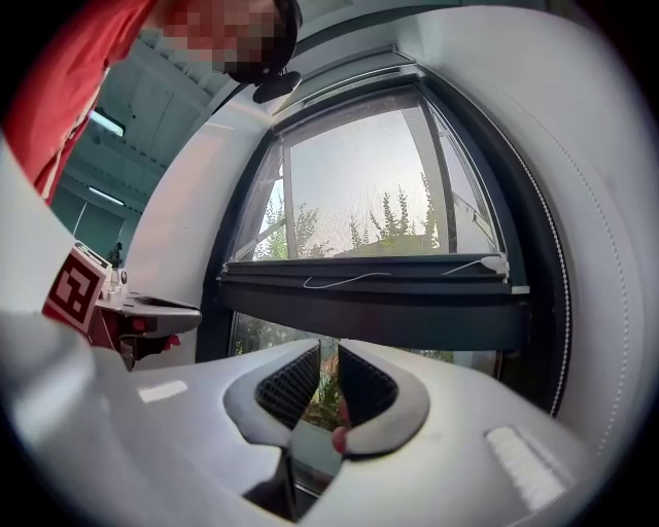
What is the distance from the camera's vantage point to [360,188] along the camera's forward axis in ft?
1.914

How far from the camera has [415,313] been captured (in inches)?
7.74

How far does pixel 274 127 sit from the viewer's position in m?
0.626

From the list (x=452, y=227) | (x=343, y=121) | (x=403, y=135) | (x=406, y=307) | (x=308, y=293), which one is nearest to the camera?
(x=406, y=307)

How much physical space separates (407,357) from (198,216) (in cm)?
58.3

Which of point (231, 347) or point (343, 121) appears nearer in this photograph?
point (231, 347)

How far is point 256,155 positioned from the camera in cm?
56.3

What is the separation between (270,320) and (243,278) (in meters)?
0.140

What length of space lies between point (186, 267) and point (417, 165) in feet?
2.754

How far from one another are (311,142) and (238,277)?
70.6cm

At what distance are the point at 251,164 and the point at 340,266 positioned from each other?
0.602m

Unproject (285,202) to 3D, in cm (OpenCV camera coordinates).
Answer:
(-20.1, -29.6, 71.8)

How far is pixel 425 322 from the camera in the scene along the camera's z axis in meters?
0.188

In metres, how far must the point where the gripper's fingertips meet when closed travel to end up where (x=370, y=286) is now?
0.141

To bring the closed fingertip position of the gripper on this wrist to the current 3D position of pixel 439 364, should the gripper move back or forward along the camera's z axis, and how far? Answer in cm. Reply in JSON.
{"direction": "back", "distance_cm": 4.9}

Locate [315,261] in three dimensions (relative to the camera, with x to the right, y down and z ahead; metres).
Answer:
(-0.021, -0.002, 0.287)

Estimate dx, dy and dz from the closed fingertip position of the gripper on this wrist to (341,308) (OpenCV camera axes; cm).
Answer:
(3.0, 2.0, 14.1)

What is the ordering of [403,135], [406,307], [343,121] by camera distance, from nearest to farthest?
[406,307] → [403,135] → [343,121]

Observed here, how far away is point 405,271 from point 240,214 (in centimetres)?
53.5

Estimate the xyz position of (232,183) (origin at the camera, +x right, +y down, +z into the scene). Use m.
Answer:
(-0.354, -0.297, 0.495)

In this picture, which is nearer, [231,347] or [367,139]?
[231,347]

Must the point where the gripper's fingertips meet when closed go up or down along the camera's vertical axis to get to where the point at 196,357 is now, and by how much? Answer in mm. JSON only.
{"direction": "down", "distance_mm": 241}

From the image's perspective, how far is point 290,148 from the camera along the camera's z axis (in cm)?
71.4

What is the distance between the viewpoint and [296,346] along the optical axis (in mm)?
93

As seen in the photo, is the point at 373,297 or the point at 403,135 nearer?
the point at 373,297

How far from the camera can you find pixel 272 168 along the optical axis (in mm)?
650

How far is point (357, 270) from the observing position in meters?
0.245
